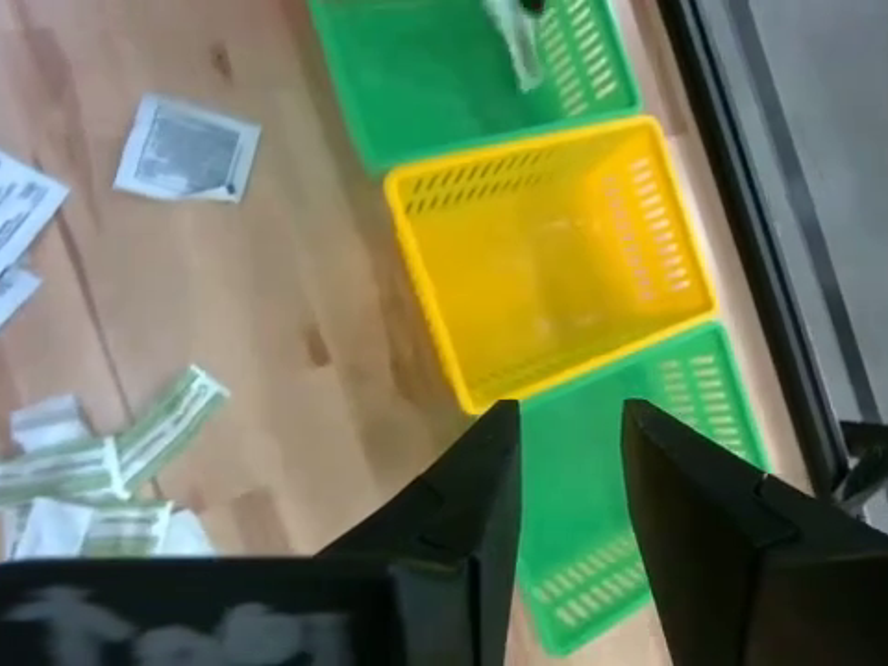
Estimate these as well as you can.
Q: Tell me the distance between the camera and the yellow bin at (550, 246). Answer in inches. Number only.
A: 13.6
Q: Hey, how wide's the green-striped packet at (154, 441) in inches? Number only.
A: 0.9
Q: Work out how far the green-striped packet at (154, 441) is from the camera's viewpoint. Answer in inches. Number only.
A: 10.0
